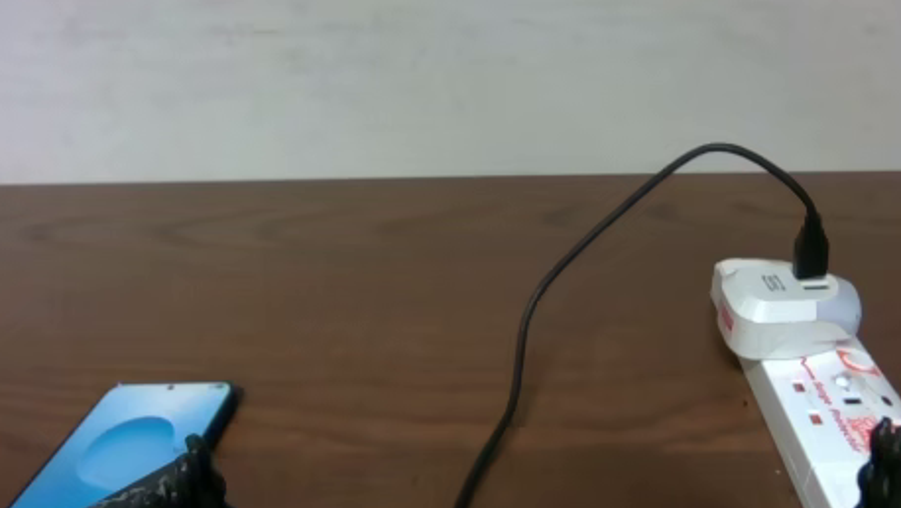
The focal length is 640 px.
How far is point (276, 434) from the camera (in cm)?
33.7
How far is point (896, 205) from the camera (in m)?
0.547
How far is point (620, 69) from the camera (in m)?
0.570
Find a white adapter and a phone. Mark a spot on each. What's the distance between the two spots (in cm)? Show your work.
White adapter: at (783, 316), depth: about 32.5 cm
Phone: at (124, 444), depth: about 32.2 cm
Difference across the image: about 34.2 cm
Depth difference = 32.5 - 32.2 = 0.3 cm
Distance = sqrt(difference across the image^2 + depth difference^2) = sqrt(34.2^2 + 0.3^2) = 34.2 cm
